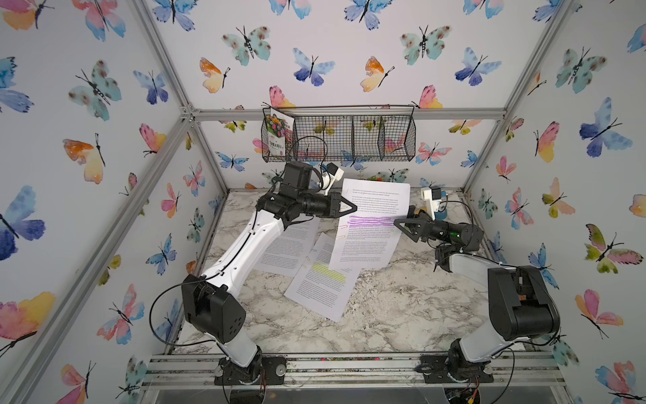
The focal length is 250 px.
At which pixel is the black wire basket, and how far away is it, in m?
(364, 132), 0.986 m
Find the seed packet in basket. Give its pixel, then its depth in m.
(278, 125), 0.896 m
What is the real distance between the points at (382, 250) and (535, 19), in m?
0.820
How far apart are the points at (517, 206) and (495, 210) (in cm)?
13.1
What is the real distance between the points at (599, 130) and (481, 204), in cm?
54.6
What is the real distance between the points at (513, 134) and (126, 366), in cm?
144.8
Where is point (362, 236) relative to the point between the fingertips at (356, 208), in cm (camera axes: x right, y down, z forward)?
2.2, 8.1, 3.1
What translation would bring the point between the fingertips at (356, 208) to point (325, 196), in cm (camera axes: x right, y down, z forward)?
-8.4, -3.0, -5.3
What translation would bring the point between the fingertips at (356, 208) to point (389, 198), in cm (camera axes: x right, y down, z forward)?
9.8, -3.0, 2.0
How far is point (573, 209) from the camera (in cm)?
70.3
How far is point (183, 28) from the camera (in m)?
0.759
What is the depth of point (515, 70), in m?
0.849
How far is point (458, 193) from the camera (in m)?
1.248
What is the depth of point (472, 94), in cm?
90.7
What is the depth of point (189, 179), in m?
1.002
